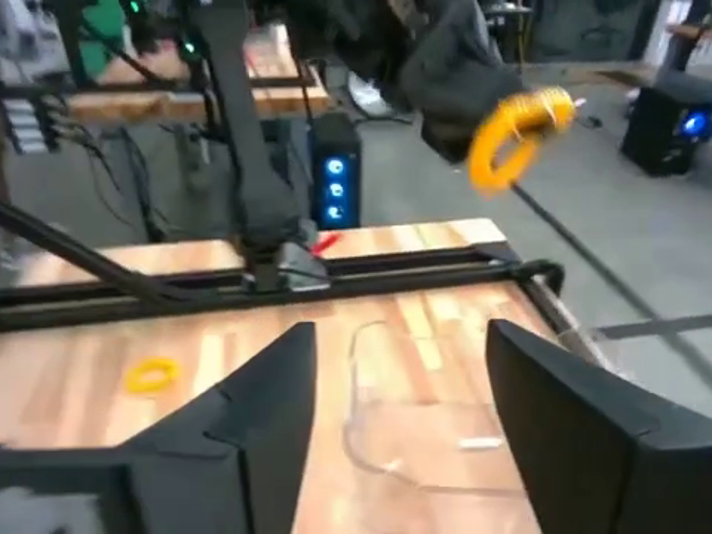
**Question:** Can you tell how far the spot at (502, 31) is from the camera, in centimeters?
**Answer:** 470.2 centimeters

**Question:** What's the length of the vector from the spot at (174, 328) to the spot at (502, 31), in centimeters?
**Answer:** 502.2 centimeters

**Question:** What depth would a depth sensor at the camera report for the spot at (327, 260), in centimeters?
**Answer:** 72.3 centimeters

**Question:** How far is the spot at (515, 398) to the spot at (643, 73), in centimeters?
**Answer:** 618.1 centimeters

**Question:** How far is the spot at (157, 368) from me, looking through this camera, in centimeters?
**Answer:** 56.9 centimeters

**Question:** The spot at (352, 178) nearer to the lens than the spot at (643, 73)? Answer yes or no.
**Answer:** yes

